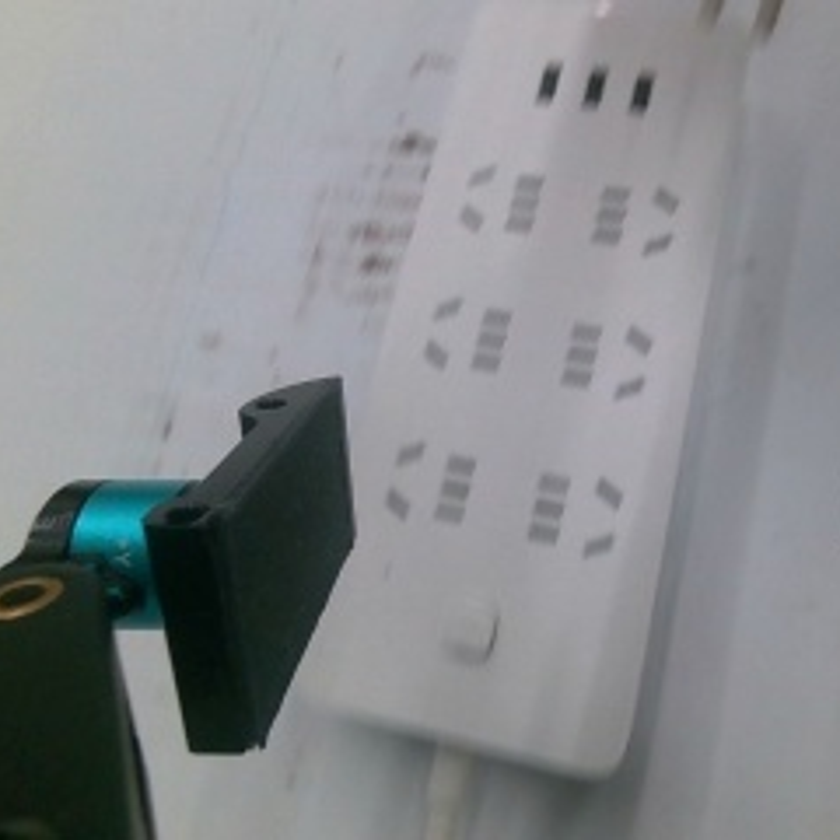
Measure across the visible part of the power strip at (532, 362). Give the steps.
True size: about 8.4 cm
Opposite edges: (385, 332), (687, 394)
Size in the image = sqrt((687 - 385)^2 + (394 - 332)^2) = 308 px
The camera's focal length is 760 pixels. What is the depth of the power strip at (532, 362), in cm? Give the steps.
Distance = focal length * true size / size in the image = 760 * 8.4 / 308 = 20.7 cm
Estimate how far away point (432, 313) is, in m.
0.211
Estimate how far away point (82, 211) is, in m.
0.269
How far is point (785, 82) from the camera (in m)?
0.248
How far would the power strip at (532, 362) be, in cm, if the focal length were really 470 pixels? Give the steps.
Distance = focal length * true size / size in the image = 470 * 8.4 / 308 = 12.8 cm
